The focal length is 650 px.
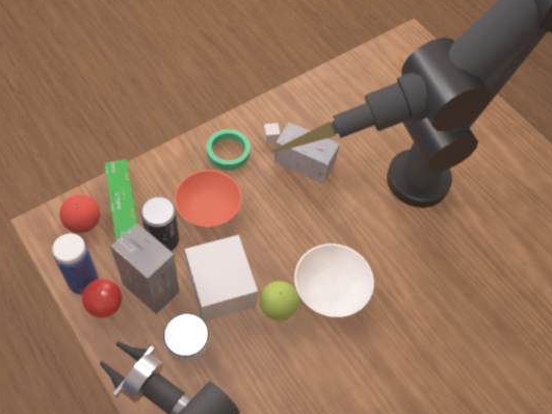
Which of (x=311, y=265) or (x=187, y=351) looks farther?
(x=311, y=265)

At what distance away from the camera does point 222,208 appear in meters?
1.393

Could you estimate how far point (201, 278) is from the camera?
1228 millimetres

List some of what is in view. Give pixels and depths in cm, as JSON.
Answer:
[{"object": "bowl", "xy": [334, 280], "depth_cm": 132.4}, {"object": "can", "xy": [186, 337], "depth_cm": 121.2}, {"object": "box", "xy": [220, 278], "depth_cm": 123.1}]

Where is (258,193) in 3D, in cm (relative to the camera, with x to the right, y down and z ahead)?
(-3.9, -2.8, 142.3)

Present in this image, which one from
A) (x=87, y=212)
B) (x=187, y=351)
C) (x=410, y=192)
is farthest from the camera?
(x=410, y=192)

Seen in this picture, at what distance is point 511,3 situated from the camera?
3.348 ft

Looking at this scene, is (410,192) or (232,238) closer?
(232,238)

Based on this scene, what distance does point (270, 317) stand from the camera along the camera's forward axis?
4.075 feet

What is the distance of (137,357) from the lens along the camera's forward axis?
1.125 metres

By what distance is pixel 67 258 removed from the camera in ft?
3.781

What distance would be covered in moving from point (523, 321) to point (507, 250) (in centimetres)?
15.9

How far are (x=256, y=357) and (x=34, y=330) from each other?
0.912m

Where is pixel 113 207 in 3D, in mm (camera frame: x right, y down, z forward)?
(-333, 1, 1342)

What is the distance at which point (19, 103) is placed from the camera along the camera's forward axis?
2.282m

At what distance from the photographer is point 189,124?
2.283 m

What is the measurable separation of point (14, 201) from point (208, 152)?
3.097ft

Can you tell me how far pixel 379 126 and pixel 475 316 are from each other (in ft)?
1.528
